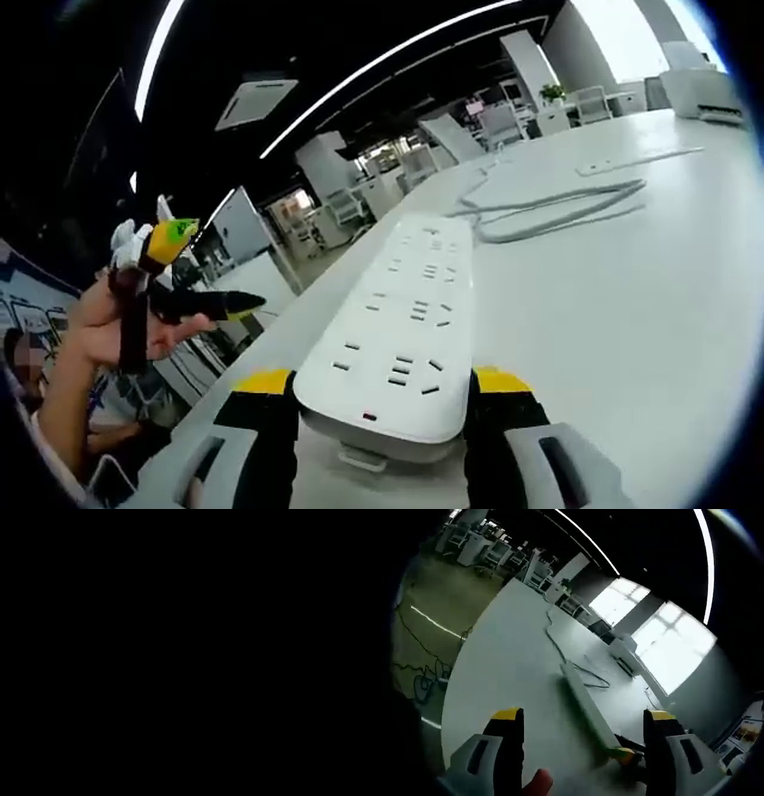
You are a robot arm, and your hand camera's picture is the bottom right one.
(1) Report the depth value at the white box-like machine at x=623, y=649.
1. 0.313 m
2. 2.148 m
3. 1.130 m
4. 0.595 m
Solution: 3
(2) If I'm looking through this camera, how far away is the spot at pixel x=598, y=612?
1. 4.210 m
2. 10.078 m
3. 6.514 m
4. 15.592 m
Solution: 1
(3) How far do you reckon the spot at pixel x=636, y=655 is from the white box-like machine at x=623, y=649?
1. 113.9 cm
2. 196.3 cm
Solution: 2
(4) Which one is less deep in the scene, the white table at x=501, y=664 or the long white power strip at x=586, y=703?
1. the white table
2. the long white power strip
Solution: 1
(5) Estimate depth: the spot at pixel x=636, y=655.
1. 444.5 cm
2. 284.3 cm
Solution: 2
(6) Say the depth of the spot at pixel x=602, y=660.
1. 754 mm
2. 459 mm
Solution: 1
